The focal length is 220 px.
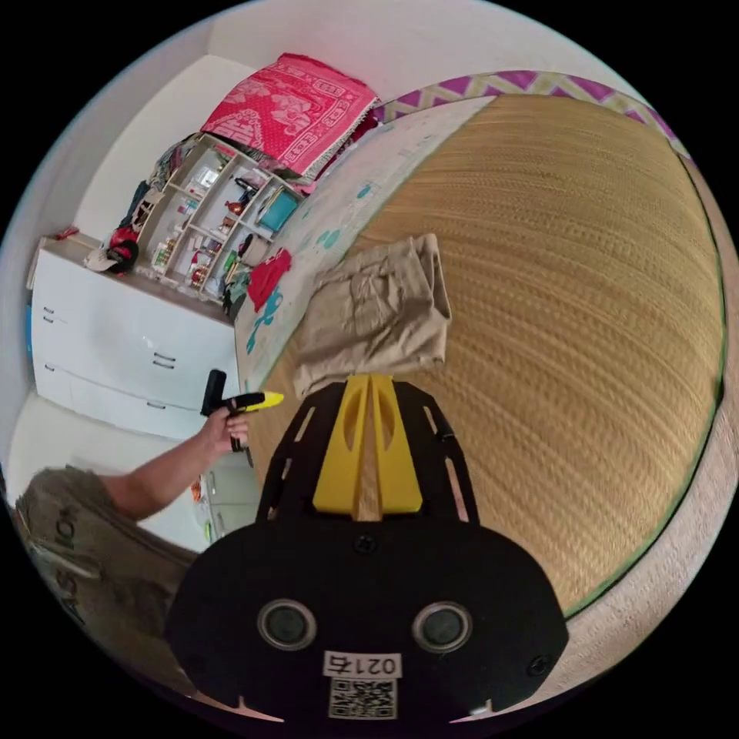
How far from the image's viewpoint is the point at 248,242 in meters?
1.733

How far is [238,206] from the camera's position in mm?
1425

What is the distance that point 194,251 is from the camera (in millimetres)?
1633

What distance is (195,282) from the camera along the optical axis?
1.727m

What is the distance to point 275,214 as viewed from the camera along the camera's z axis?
5.371ft

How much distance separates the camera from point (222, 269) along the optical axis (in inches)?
75.53

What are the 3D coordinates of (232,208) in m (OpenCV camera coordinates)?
(-1.291, -1.557, 1.407)

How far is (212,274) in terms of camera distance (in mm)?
1876

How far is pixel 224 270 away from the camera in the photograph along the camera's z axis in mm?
1905

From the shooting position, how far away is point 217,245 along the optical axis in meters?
1.639
